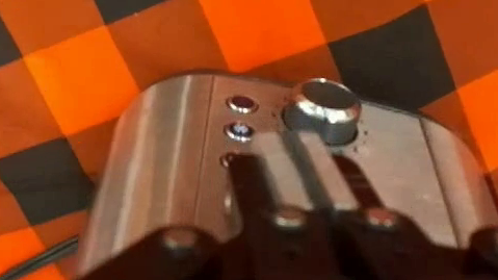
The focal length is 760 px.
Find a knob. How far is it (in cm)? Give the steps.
Pixel: (322, 111)
Edge pixels: (294, 97), (356, 123)
Span in pixels = sqrt((356 - 294)^2 + (123 - 97)^2) = 67 px
True span ≈ 2.3 cm
Depth = focal length * true span / span in pixels = 760 * 2.3 / 67 = 26.1 cm
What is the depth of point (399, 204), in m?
0.243
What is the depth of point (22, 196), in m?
0.363
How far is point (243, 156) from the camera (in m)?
0.168
